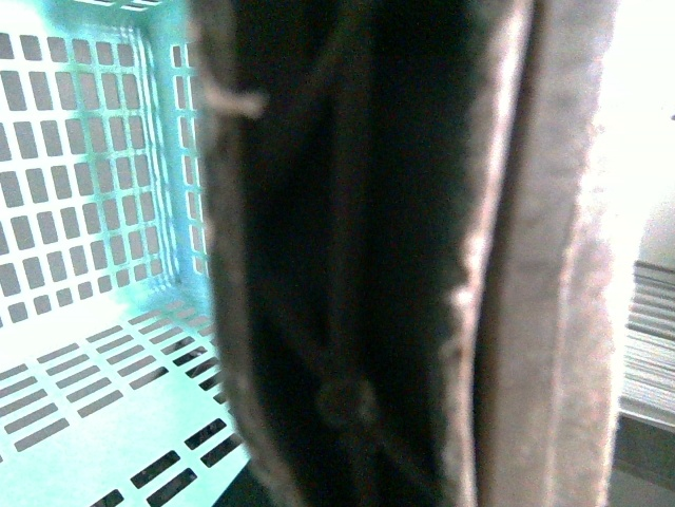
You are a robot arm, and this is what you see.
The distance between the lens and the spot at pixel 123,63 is 26 centimetres.
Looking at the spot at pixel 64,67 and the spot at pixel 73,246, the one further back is the spot at pixel 73,246.
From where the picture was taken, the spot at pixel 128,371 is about 27 centimetres away.
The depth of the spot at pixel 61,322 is 28 centimetres.
